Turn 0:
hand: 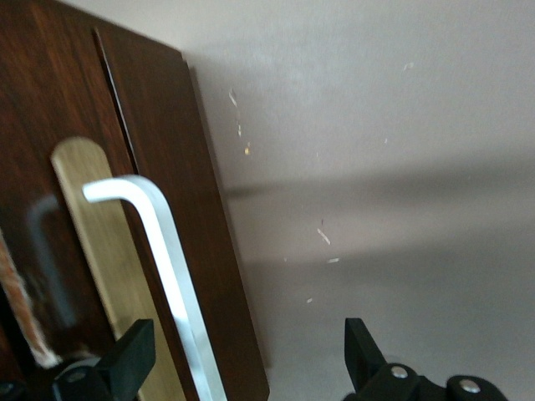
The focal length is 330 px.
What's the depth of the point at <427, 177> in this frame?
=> 10.1 inches
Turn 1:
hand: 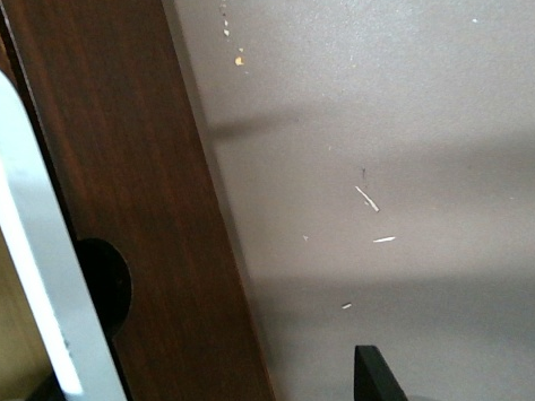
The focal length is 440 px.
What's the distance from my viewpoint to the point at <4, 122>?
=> 4.1 inches
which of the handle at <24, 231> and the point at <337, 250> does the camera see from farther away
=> the point at <337, 250>
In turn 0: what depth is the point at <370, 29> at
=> 9.4 inches
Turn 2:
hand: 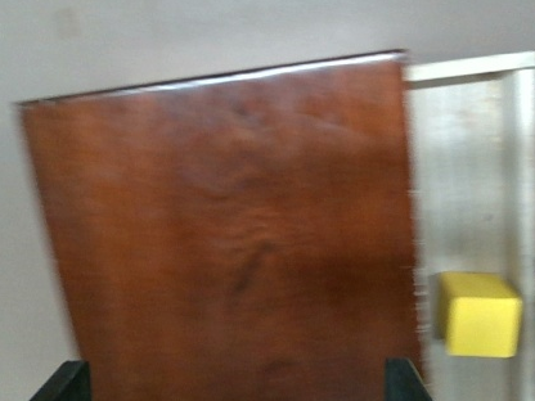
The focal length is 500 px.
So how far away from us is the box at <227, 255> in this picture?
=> 13.5 inches
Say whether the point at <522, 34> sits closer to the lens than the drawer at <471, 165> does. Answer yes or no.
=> no
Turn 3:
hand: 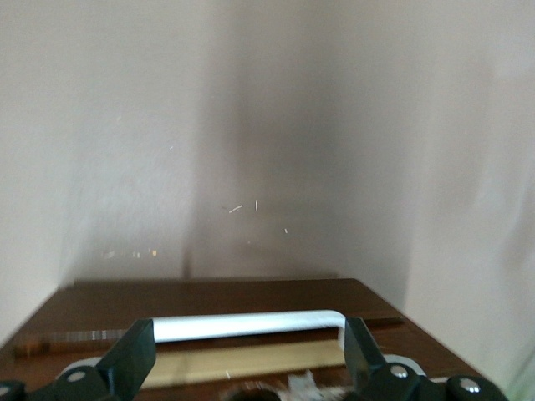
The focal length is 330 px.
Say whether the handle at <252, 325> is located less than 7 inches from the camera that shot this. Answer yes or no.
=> no
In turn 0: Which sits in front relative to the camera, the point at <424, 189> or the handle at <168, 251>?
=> the handle at <168, 251>
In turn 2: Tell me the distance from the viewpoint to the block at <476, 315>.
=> 15.1 inches
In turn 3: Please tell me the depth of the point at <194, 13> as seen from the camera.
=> 13.0 inches
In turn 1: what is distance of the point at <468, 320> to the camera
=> 9.1 inches
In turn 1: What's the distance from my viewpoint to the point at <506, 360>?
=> 9.0 inches
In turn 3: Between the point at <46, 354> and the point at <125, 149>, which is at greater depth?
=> the point at <125, 149>
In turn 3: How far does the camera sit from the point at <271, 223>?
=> 15.2 inches
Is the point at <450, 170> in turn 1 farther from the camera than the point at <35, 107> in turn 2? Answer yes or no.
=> no
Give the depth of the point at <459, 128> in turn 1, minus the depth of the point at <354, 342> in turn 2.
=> -5.6 inches
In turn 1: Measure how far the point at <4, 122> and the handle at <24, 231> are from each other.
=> 1.1 inches
